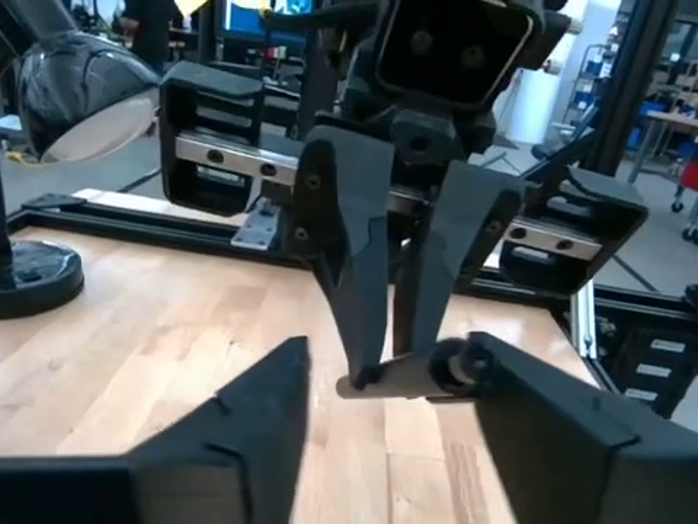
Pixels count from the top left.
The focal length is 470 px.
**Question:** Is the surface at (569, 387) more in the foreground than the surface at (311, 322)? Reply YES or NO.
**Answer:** YES

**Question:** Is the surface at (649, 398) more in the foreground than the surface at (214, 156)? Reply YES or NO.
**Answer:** NO

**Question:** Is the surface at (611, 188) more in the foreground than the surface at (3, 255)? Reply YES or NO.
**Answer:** YES

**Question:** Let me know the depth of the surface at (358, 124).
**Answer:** approx. 17 centimeters

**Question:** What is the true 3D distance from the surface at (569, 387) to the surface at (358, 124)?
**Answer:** approx. 13 centimeters

